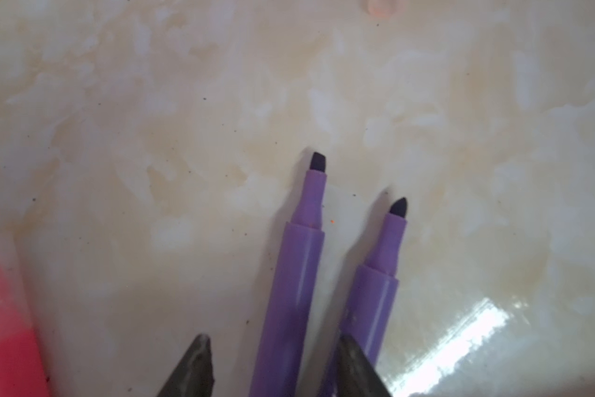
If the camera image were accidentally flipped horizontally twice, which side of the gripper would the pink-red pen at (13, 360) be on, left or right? Left
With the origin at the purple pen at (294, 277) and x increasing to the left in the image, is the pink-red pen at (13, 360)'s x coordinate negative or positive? Positive
